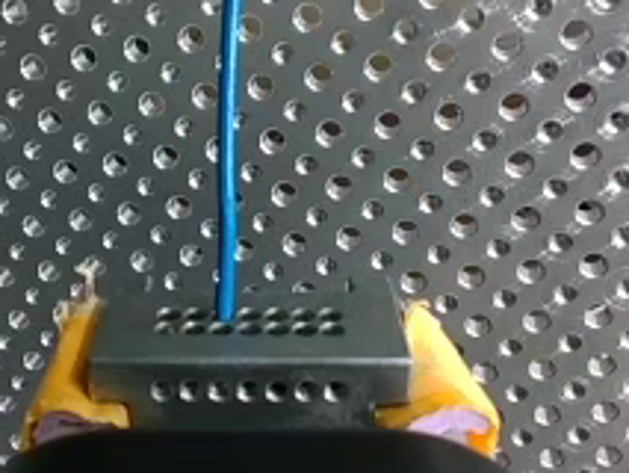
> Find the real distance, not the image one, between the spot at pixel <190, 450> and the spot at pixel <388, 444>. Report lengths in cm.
1.9
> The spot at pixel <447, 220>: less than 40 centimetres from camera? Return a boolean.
True
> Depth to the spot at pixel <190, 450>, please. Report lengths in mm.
84
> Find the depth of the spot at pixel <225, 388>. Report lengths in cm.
11.3
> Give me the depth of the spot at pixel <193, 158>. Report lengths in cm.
31.5
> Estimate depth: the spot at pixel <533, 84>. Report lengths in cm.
28.9
